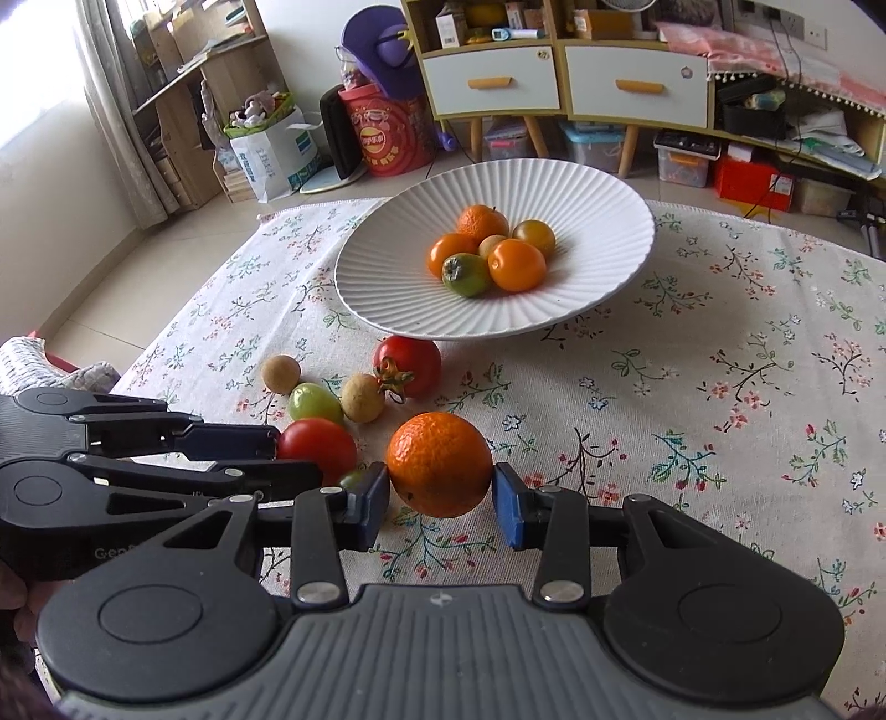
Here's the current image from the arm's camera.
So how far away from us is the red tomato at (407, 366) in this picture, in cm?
About 21.1 cm
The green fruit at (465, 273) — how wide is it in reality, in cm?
About 2.8 cm
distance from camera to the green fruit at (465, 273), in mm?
About 240 mm
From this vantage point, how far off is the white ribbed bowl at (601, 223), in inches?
About 9.7 in
